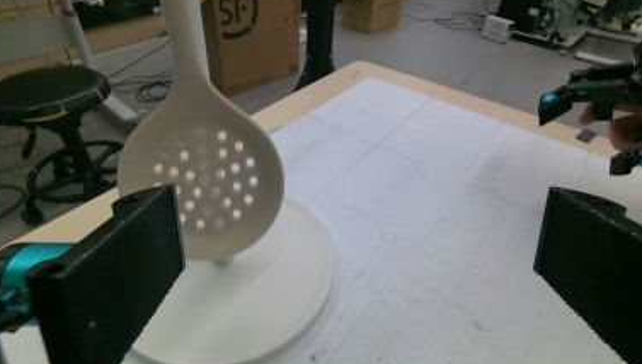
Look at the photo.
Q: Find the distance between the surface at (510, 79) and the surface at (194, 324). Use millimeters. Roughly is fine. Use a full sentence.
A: Measured in 3D, the distance from the surface at (510, 79) to the surface at (194, 324) is 2491 mm.
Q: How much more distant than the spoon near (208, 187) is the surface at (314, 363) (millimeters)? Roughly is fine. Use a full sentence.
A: The surface at (314, 363) is more remote from the camera than the spoon near (208, 187) by 40 mm.
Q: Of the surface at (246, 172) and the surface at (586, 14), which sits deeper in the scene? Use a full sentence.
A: From the camera's viewpoint, the farther of the surface at (246, 172) and the surface at (586, 14) is the surface at (586, 14).
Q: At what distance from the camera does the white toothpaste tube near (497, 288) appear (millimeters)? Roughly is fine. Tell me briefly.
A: This photo doesn't show any white toothpaste tube.
